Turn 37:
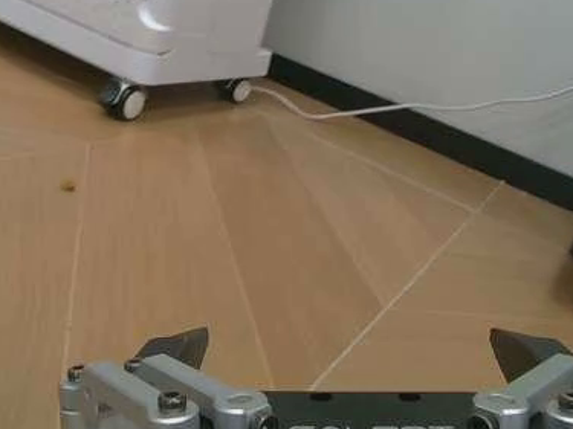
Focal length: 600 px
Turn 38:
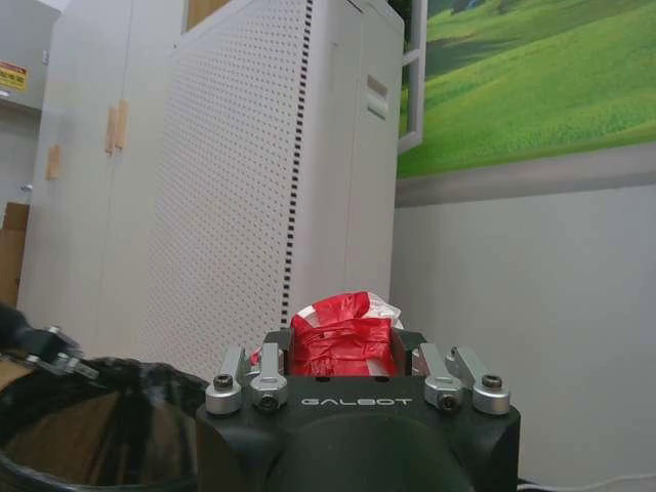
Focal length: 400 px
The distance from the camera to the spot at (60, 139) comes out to 1821 millimeters.
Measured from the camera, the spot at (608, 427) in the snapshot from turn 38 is 773 millimeters away.
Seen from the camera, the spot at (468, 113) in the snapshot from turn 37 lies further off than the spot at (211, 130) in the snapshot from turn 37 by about 211 millimeters.
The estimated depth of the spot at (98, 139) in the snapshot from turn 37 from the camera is 743 millimeters.
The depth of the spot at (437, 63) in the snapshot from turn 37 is 1118 millimeters.
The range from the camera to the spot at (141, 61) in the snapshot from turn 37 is 785 millimeters.
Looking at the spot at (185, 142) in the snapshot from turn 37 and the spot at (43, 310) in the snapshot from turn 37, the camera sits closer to the spot at (43, 310) in the snapshot from turn 37.
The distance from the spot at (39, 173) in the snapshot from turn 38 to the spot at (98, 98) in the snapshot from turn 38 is 799 millimeters.
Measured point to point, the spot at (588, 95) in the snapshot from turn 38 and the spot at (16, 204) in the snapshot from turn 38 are 2562 millimeters apart.
